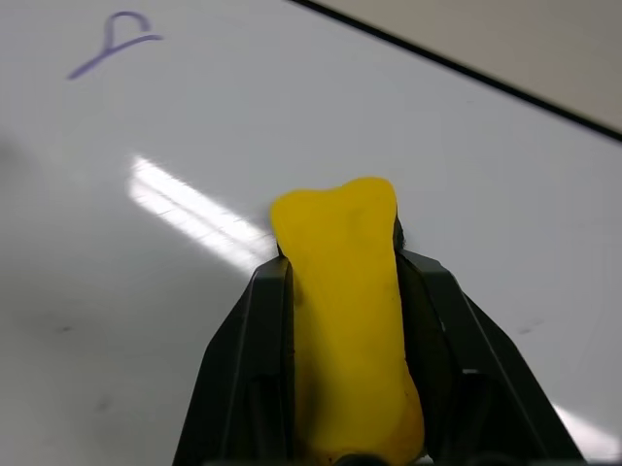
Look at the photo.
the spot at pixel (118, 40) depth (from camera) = 154 millimetres
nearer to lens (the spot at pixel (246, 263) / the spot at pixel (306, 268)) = the spot at pixel (306, 268)
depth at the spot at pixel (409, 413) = 73 millimetres
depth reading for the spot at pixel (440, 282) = 76 millimetres
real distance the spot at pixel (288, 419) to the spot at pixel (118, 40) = 160 millimetres
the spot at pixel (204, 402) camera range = 60 millimetres
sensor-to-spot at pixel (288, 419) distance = 64 millimetres
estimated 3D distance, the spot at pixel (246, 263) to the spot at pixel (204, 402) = 68 millimetres
